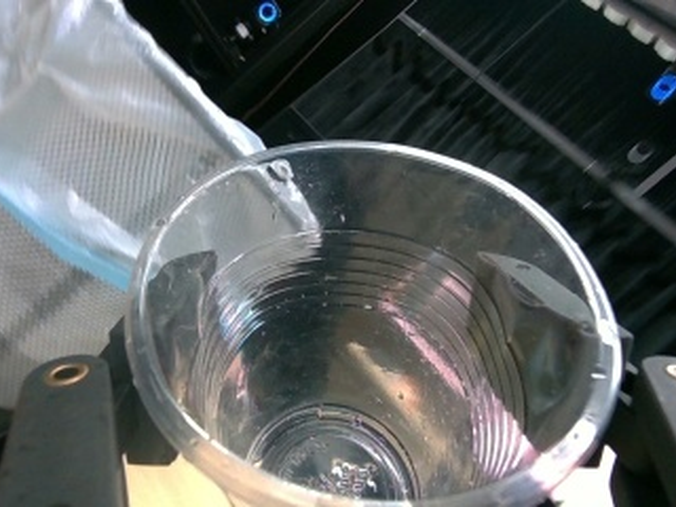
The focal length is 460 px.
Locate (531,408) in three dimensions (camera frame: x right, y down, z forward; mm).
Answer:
(39, 31, 96)

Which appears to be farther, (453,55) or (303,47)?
(453,55)

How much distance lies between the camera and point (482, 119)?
2107 mm

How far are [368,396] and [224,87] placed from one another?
143.9 centimetres

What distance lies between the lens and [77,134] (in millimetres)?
210

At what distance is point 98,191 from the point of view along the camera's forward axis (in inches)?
8.58

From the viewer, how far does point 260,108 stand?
1.547 m

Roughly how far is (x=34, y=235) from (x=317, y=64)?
1.449 m

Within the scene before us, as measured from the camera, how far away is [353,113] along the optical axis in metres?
2.103

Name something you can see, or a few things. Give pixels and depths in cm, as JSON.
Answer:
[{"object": "cup", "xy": [368, 341], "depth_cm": 16.3}]

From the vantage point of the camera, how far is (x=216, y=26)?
4.443ft

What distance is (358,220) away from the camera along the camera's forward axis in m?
0.146

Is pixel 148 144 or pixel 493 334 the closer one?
pixel 493 334

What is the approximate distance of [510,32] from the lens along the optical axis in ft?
6.901

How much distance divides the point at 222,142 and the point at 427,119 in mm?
2028

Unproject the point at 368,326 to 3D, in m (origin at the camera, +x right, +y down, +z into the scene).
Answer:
(0.010, 0.026, 0.162)

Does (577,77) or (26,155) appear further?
(577,77)

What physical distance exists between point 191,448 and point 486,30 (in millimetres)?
2400
